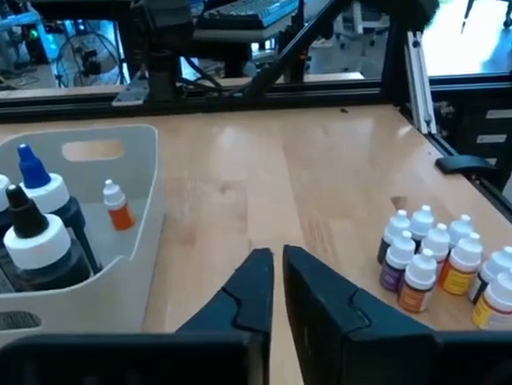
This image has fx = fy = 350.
Question: Is the white cap at 36,251 a place that the small orange bottle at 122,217 reaches by moving closer to the camera or farther from the camera?
Answer: closer

Question: If we want the gripper closer to the small orange bottle, do we nudge it right or left?
Answer: left

Question: keeping the gripper still, which horizontal direction in the frame should the white cap at 36,251 go to line up with it?
Answer: right

